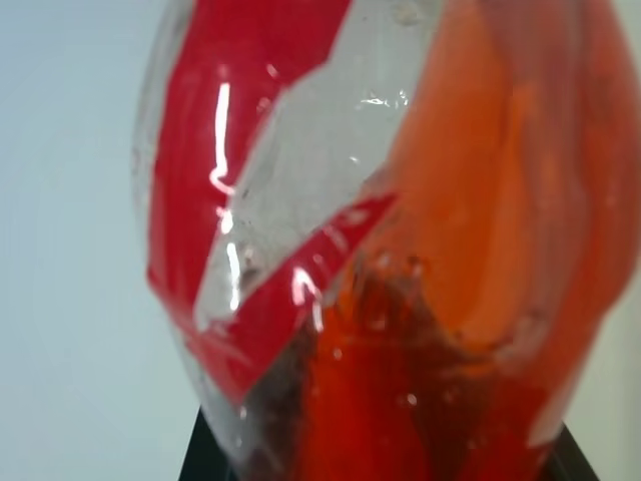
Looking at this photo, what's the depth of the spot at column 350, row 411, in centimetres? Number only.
5.4
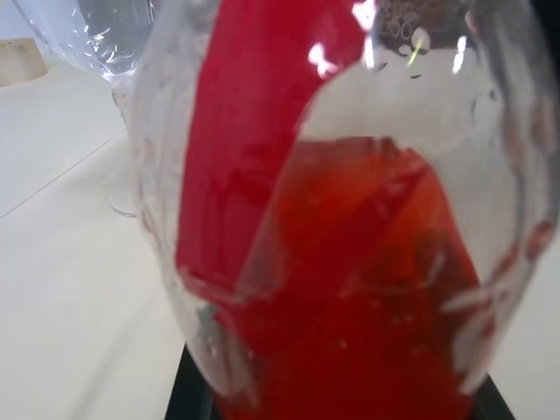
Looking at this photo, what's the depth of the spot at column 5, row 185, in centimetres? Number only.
30.0
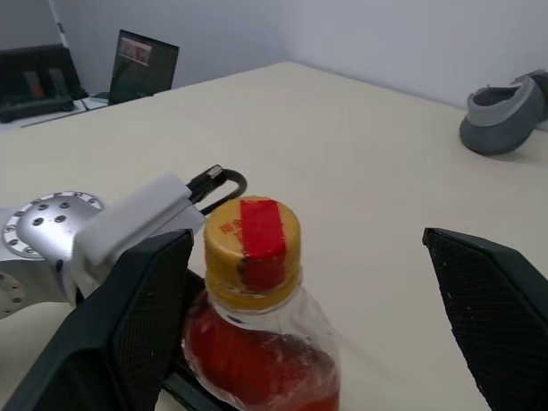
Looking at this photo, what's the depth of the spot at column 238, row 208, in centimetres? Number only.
11.0
